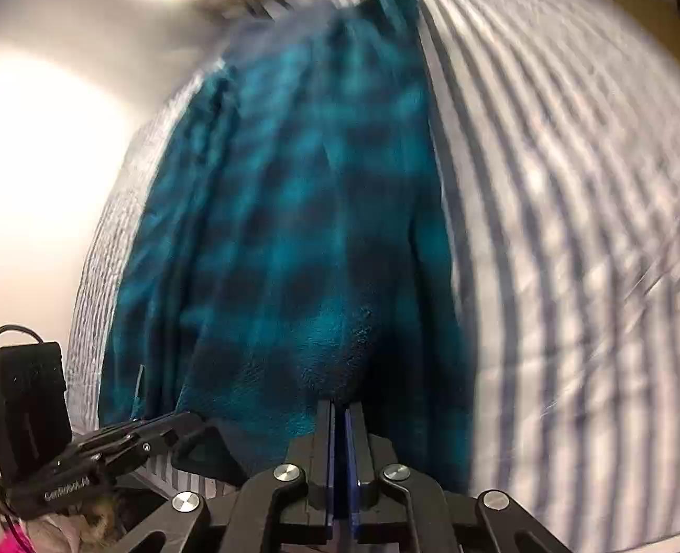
Prompt: Can you tell if the point at column 374, row 235 is more than 0.1 meters away from the camera? Answer yes or no.
Response: Yes

Prompt: Judging by depth only, is the point at column 251, row 131 nearer to the viewer than the point at column 488, row 398? Answer yes or no.
Response: No

Prompt: Tell me if the point at column 434, row 250 is nearer to the camera than 0.1 meters. Answer yes or no.
Response: No

Prompt: Which is closer to the camera if you compare the point at column 321, row 485 and the point at column 179, row 231?
Response: The point at column 321, row 485

Prompt: Would the point at column 186, row 424 be more than 0.07 meters from the camera in this shot? Answer yes or no.
Response: Yes

